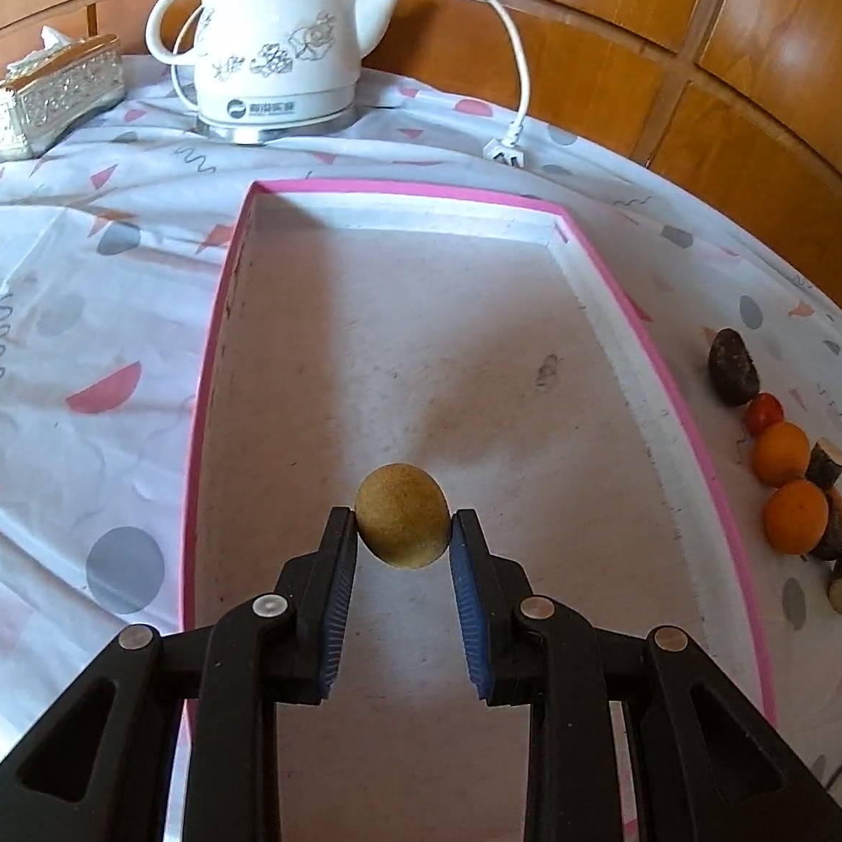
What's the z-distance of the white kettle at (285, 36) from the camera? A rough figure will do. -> Roughly 9 inches from the viewpoint.
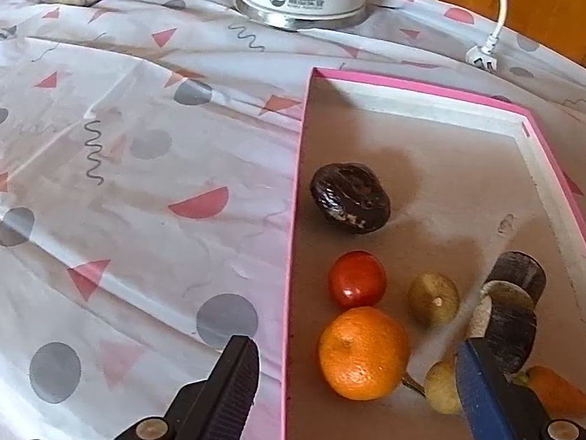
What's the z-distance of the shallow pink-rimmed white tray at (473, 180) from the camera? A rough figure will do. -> Roughly 12 inches from the viewpoint.
